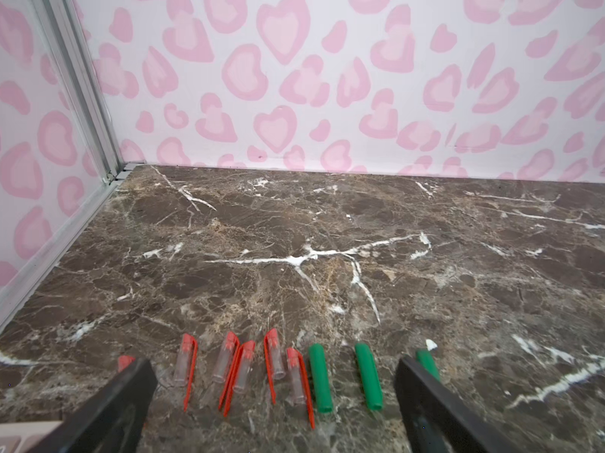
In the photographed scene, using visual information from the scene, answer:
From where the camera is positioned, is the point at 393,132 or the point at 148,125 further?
the point at 393,132

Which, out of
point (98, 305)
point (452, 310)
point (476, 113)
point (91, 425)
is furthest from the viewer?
point (476, 113)

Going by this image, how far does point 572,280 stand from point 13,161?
657mm

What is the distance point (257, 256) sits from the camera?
28.5 centimetres

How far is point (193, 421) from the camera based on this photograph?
0.167 m

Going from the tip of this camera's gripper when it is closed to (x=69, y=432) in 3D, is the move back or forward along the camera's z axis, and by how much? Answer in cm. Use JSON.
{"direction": "back", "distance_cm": 3.8}

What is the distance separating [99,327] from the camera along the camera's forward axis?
200 millimetres

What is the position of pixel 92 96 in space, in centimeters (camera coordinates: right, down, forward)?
(-32.5, -18.9, 35.5)

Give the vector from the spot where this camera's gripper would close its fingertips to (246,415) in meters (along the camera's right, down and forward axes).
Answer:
(-0.027, 0.074, 0.082)

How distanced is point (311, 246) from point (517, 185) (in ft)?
1.342

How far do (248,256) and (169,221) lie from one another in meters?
0.120

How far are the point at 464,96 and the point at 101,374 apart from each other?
22.70 inches

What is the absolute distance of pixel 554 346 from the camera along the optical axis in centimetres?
25.6

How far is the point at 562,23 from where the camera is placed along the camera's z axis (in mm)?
406

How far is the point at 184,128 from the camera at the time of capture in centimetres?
41.6

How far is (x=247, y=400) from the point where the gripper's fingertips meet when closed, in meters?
0.115

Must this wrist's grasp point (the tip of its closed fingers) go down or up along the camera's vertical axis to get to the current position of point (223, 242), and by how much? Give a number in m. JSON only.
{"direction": "up", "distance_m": 0.032}

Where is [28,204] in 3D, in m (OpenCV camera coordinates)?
(-0.348, -0.026, 0.282)

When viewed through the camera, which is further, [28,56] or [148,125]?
[148,125]

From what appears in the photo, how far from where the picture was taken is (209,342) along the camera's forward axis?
207 millimetres

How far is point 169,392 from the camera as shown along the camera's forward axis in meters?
0.176

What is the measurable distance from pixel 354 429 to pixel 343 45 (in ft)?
1.413

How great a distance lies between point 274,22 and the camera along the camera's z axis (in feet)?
1.170

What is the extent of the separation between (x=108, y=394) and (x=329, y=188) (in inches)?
14.66

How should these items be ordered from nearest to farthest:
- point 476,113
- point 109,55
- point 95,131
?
point 109,55
point 95,131
point 476,113

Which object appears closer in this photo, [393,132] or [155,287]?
[155,287]

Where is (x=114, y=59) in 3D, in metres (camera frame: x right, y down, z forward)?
(-0.284, -0.236, 0.350)
